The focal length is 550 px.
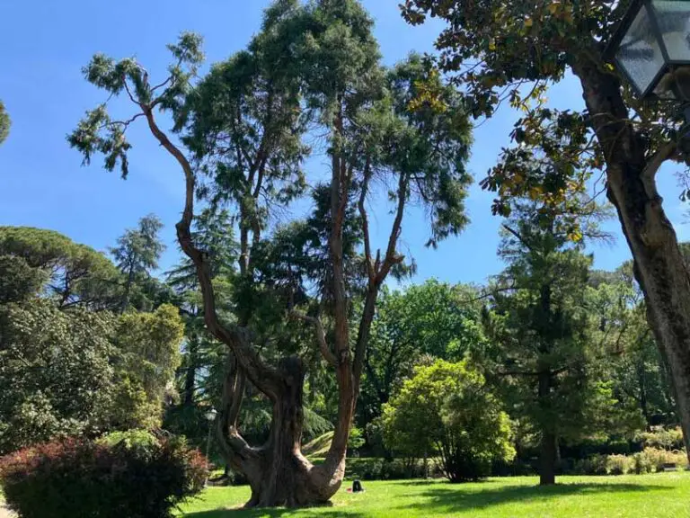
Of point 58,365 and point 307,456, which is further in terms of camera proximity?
point 307,456

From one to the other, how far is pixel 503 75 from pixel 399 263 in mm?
10457

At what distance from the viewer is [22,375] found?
1978cm

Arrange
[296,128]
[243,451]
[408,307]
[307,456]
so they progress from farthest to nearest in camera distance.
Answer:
1. [408,307]
2. [307,456]
3. [296,128]
4. [243,451]

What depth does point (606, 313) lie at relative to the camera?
19.7m

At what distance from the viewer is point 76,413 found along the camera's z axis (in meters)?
19.9

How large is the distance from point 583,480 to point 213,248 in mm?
25644

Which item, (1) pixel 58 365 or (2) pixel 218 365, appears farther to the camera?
(2) pixel 218 365

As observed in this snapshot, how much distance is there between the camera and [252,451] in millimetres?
13898

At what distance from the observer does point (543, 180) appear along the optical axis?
5746 mm

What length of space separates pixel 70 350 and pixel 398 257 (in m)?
13.5

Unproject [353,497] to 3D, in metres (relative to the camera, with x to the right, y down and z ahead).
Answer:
(0.23, 6.48, 14.87)

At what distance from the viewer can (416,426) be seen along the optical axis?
70.5ft

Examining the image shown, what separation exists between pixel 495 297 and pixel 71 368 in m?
15.6

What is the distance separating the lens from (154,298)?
40375mm

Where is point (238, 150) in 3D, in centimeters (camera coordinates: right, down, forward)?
(-316, -321, 1625)

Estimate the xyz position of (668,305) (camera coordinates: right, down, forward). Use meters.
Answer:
(2.43, 0.35, 4.11)

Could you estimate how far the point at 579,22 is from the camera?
16.7 ft

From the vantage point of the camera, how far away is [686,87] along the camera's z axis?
3.07 metres

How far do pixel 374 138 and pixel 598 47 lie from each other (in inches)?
366

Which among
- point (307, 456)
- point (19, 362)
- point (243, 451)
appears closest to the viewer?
point (243, 451)

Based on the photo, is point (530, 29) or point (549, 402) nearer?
point (530, 29)

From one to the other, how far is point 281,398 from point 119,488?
5.60m
